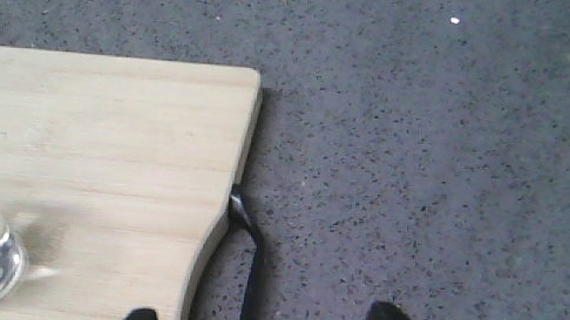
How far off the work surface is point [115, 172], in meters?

0.018m

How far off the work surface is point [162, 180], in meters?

0.018m

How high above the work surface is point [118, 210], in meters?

0.018m

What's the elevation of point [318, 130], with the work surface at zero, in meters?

0.000m

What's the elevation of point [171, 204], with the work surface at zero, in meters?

0.018m

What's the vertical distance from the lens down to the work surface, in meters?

0.219m

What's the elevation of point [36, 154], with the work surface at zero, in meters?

0.018m

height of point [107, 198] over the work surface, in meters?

0.018m

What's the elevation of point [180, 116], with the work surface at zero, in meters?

0.018m

